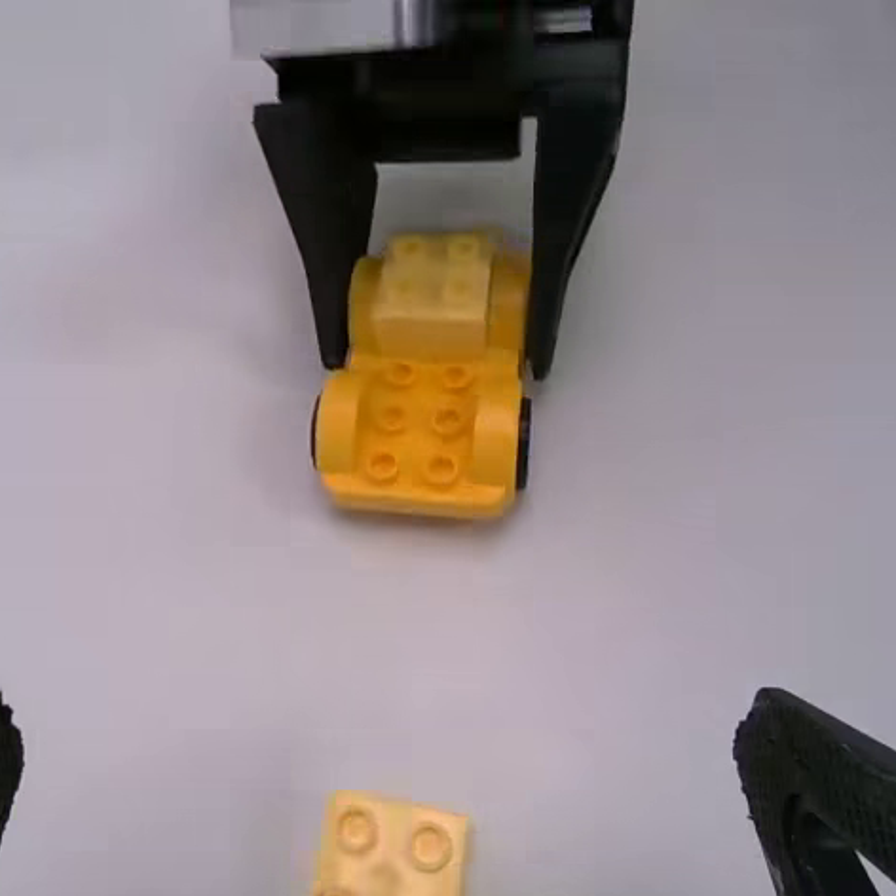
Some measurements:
In the pointing direction, the distance still to close between the jaws and the yellow block at x=392, y=853 is 38 mm.
Compared with the fingertips, the yellow block at x=392, y=853 sits off to the side by 5 mm right.
